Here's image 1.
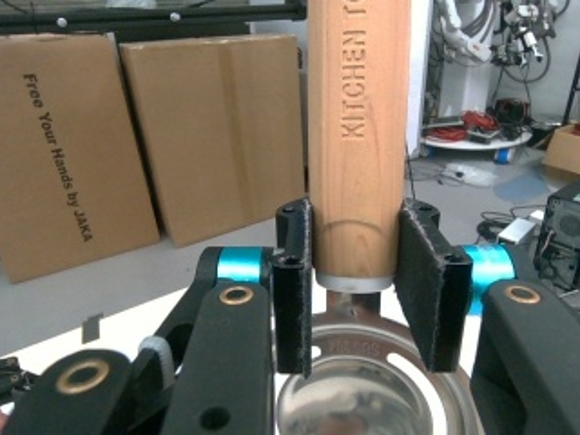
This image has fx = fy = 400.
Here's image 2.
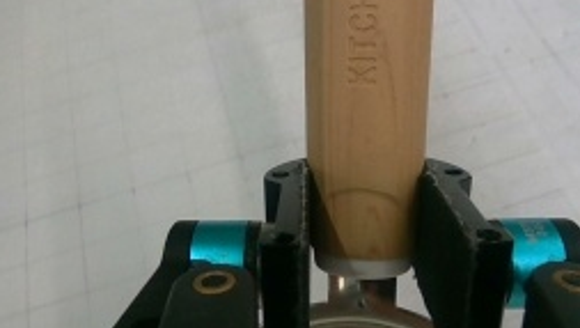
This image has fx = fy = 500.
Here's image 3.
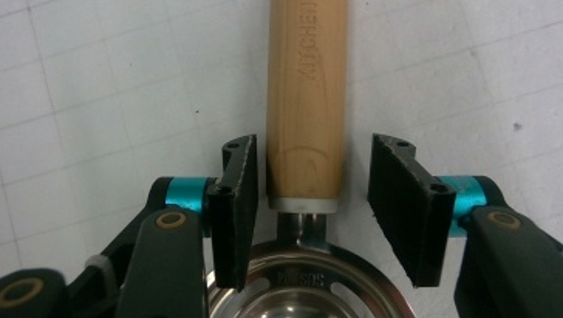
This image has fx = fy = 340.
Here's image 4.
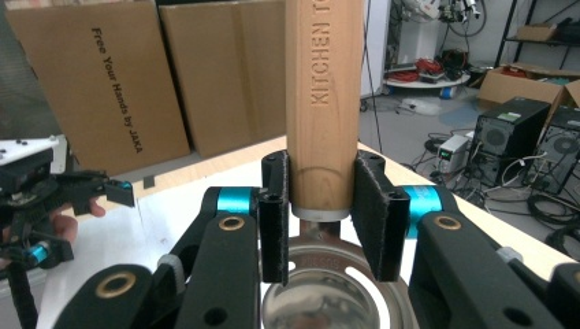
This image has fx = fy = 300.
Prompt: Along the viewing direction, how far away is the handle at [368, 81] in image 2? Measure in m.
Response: 0.08 meters

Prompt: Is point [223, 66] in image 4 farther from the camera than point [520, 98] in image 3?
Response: yes

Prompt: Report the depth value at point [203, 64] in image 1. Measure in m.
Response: 1.65 meters

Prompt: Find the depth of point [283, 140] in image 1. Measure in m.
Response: 1.97 meters

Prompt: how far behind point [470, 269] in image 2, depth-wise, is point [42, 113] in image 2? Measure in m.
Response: 0.17 meters

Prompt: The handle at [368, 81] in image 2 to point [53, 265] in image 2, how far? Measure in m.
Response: 0.17 meters

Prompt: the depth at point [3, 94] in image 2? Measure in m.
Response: 0.25 meters

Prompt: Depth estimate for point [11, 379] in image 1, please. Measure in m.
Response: 0.33 meters

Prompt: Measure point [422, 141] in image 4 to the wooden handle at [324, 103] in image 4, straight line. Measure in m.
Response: 2.10 meters

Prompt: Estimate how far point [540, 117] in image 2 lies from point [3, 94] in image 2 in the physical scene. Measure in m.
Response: 0.25 meters

